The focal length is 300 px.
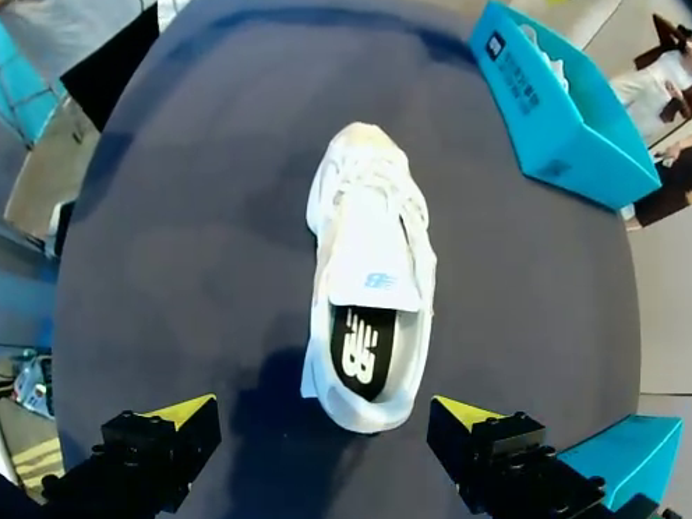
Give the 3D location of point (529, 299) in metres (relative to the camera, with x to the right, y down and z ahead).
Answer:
(0.233, 0.043, 0.318)

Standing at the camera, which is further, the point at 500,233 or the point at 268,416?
the point at 500,233

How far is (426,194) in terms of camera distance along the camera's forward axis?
0.335 m

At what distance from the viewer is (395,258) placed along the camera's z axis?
199mm

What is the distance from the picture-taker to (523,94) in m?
0.342

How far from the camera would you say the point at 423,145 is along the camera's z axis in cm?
35.7

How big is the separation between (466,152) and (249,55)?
14.56 inches

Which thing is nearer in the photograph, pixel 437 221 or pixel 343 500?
pixel 343 500

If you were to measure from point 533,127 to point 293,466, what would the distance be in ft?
1.730

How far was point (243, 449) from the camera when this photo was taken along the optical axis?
230 mm

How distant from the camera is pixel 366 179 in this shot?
235mm

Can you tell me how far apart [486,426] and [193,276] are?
286 mm

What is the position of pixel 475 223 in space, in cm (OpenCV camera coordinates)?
(15.7, -4.6, 33.4)

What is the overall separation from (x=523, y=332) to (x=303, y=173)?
0.322m

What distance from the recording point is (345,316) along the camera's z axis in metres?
0.241

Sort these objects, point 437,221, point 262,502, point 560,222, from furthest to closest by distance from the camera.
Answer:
point 560,222 → point 437,221 → point 262,502

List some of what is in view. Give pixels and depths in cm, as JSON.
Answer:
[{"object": "shoe", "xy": [367, 279], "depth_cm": 19.0}, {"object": "black insole", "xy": [360, 348], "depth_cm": 23.7}]

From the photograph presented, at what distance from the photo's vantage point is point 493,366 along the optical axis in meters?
0.287
